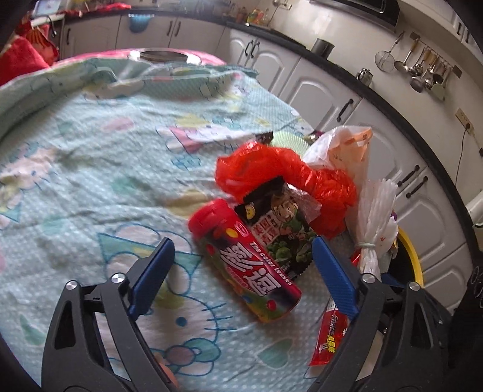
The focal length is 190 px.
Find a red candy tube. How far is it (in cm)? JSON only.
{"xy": [244, 261], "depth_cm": 11.0}
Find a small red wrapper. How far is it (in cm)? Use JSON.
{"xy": [329, 335], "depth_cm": 10.2}
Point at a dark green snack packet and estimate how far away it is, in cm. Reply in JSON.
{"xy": [281, 232], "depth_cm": 14.0}
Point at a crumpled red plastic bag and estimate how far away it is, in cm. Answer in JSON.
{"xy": [287, 181], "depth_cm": 14.5}
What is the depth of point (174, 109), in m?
0.225
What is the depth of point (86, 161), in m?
0.125
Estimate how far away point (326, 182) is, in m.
0.145
